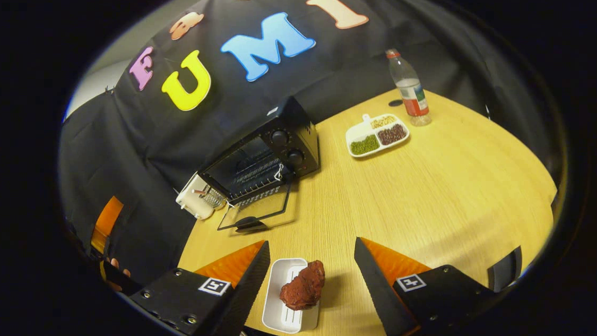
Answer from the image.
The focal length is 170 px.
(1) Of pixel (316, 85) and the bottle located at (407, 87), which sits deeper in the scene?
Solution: pixel (316, 85)
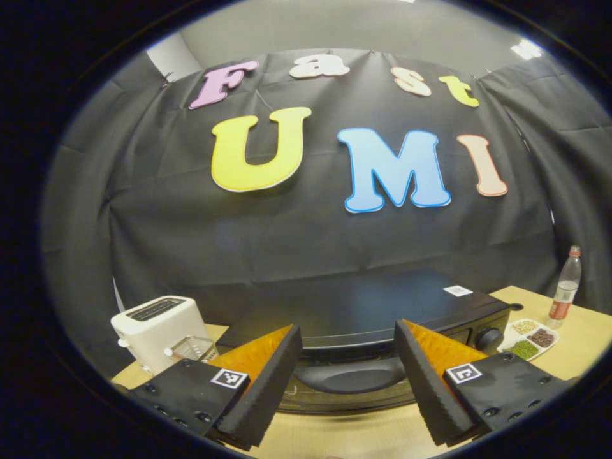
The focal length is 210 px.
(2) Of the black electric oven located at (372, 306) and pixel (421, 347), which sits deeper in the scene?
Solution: the black electric oven located at (372, 306)
